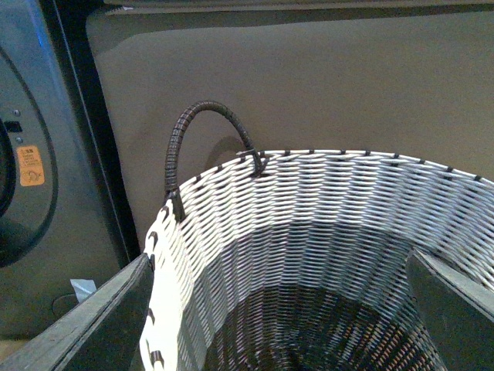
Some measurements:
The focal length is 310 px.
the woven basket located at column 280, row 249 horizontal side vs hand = right
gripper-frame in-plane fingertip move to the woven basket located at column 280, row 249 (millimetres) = 36 right, 209 down
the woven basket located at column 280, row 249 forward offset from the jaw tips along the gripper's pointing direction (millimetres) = 244
